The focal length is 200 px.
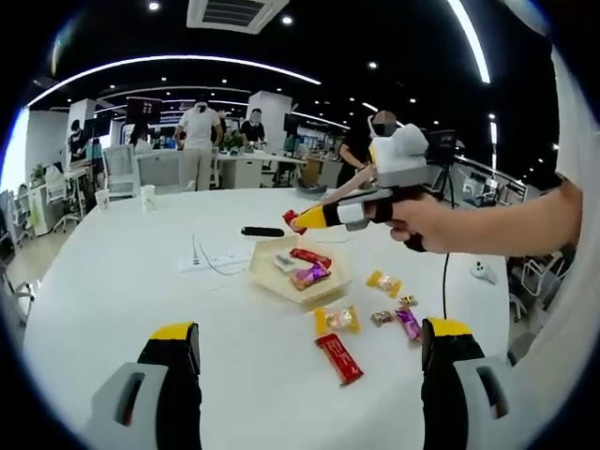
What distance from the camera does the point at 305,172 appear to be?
14.496 feet

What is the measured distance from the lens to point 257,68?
3.516m

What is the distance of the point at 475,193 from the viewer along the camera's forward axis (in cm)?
422.9

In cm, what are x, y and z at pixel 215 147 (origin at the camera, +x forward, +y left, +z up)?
(210.7, 112.8, 102.5)

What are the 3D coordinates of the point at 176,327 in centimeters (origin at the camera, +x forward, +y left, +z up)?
(8.4, 7.3, -5.4)

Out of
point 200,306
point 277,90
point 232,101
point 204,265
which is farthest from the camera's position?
point 232,101

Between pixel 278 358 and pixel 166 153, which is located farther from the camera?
pixel 166 153

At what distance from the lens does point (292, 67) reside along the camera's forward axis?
318.4 cm

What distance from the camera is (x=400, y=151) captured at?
19.9cm

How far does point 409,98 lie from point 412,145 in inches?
204.48

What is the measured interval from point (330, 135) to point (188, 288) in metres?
6.108

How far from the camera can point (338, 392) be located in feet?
0.607

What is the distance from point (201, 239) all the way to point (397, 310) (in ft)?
1.589

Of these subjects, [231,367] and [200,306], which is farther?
[200,306]

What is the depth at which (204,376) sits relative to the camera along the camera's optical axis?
0.171 m

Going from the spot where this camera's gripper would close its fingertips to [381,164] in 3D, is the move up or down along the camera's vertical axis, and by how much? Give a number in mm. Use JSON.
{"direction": "up", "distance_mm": 129}

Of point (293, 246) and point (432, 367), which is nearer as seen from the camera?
point (432, 367)

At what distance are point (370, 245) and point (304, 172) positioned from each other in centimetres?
404.0

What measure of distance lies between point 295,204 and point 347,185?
0.603 metres

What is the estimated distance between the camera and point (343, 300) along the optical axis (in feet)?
1.160

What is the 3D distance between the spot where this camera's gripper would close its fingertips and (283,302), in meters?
0.220

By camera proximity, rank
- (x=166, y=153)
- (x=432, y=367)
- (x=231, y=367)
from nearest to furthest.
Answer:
1. (x=432, y=367)
2. (x=231, y=367)
3. (x=166, y=153)

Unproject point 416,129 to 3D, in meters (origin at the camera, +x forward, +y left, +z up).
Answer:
(0.186, -0.130, 0.119)

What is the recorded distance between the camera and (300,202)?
0.904m

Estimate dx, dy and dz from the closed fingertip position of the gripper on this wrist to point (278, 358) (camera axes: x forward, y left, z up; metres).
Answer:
(0.100, 0.035, -0.121)

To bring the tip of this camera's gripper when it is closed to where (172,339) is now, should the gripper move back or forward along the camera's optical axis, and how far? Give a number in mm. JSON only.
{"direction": "back", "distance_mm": 52}

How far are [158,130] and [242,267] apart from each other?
6.949 meters
